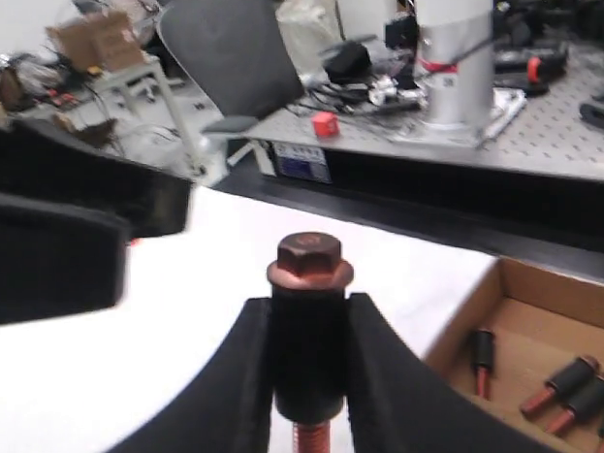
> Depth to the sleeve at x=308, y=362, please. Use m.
~0.102 meters.
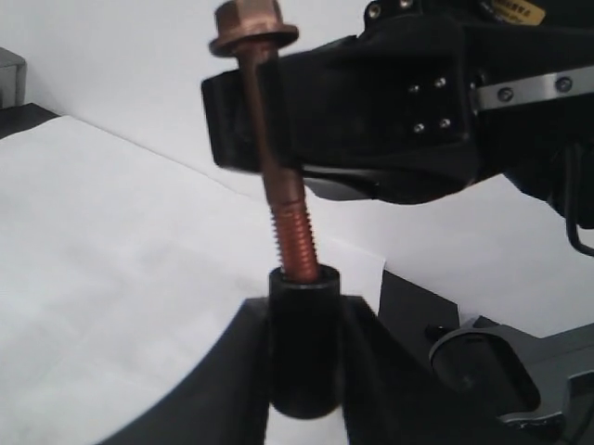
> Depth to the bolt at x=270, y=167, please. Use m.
~0.107 meters.
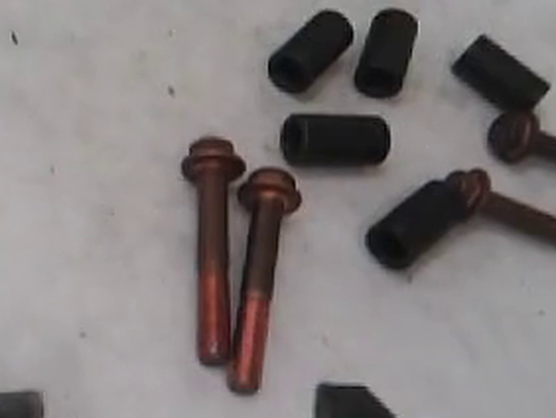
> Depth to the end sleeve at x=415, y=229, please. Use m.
~0.311 meters.
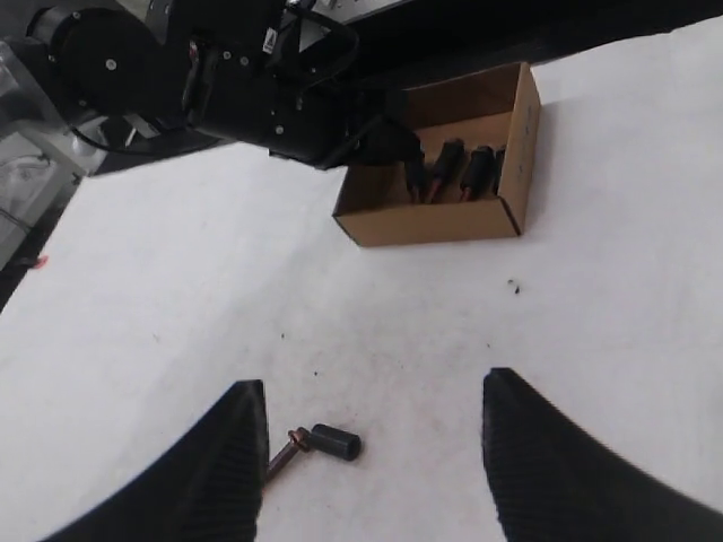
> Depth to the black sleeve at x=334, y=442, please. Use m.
~0.379 meters.
